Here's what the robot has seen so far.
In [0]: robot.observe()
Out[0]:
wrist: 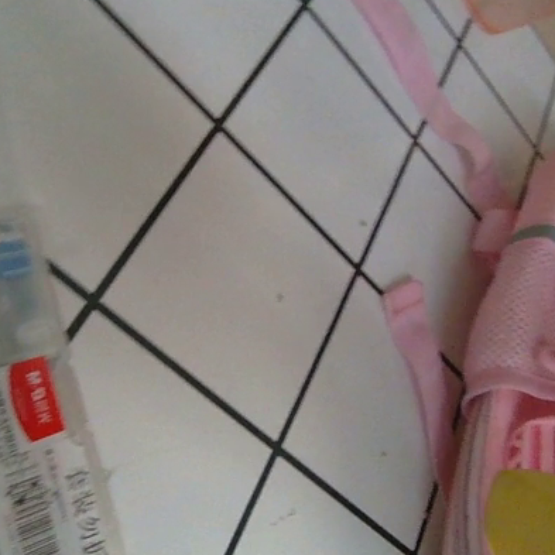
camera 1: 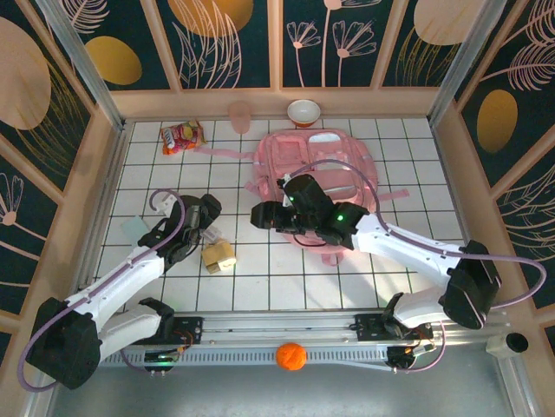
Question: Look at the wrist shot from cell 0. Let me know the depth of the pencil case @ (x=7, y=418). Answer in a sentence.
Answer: Its depth is about 16.1 centimetres.

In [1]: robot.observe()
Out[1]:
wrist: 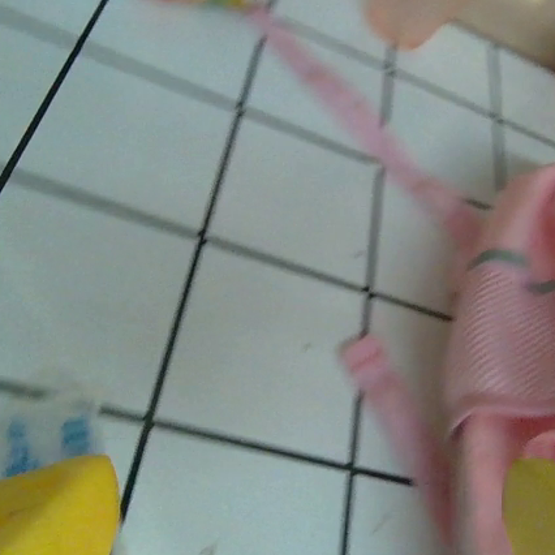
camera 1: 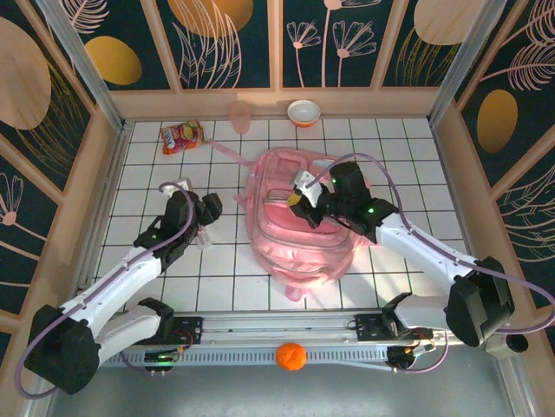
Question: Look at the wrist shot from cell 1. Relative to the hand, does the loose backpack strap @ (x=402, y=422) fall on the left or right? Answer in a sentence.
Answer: The answer is right.

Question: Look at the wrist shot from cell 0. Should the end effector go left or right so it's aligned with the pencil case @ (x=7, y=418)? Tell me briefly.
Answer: Confirmed: left.

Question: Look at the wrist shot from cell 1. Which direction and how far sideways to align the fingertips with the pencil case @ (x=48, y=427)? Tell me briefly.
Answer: Just about 10.6 centimetres to the left.

